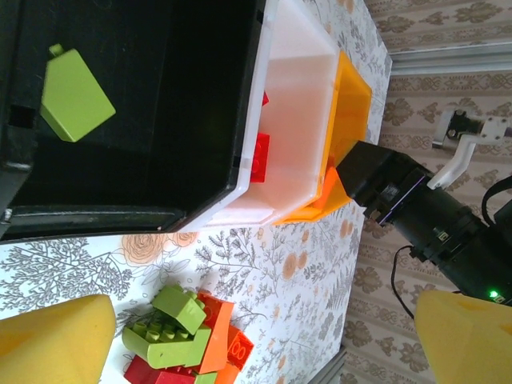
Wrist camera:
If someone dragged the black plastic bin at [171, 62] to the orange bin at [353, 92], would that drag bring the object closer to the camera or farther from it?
farther
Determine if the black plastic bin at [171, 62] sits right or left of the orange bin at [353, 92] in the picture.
left
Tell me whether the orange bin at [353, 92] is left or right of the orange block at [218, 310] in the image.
right
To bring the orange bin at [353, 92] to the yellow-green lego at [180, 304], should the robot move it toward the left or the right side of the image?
left
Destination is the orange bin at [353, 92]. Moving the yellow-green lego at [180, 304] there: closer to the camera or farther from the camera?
farther
